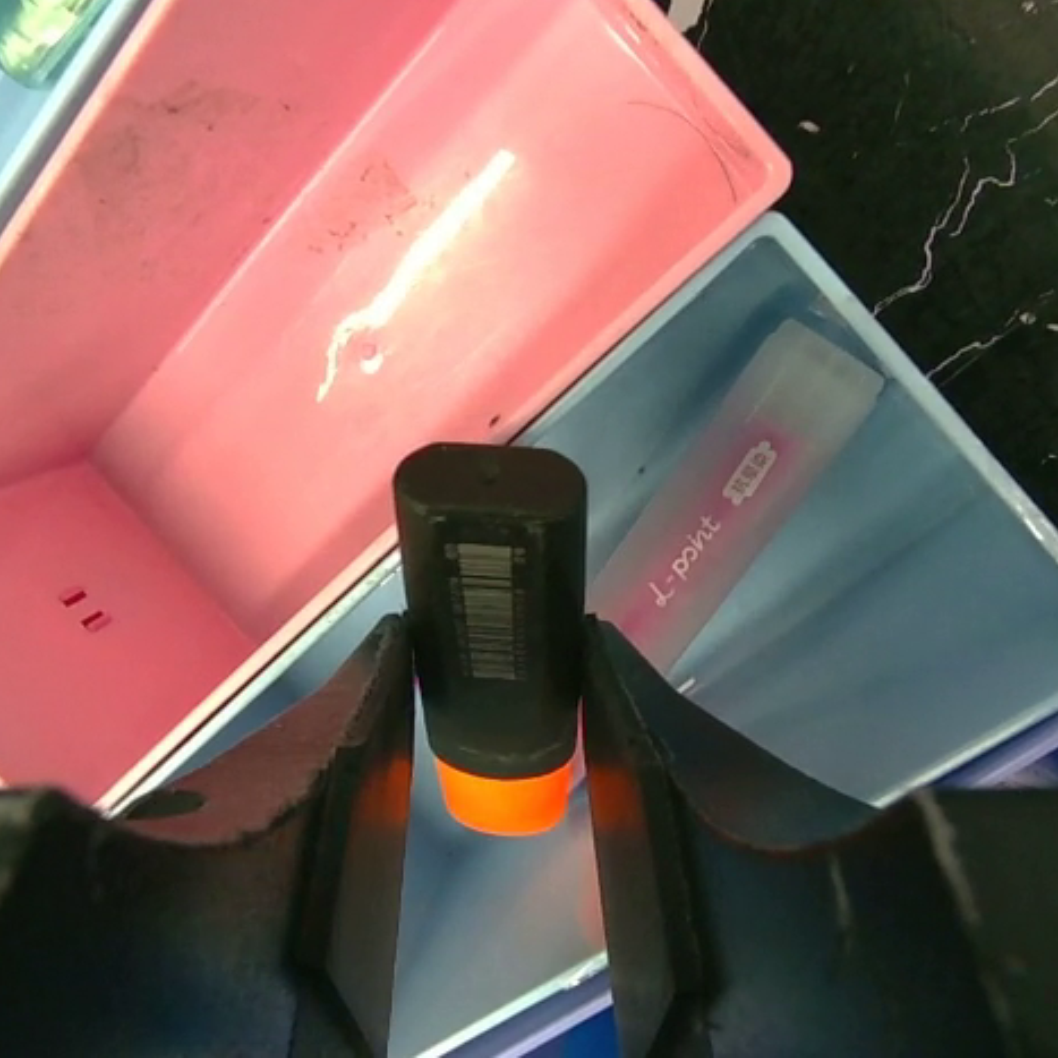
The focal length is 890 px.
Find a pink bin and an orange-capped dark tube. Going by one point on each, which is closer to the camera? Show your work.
Pink bin: at (352, 214), depth ≈ 18.6 cm
Orange-capped dark tube: at (488, 515), depth ≈ 11.5 cm
Compare the depths: 11.5 < 18.6
Closer: orange-capped dark tube
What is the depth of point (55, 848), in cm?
3.8
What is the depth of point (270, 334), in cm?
19.9
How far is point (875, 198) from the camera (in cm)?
16.5
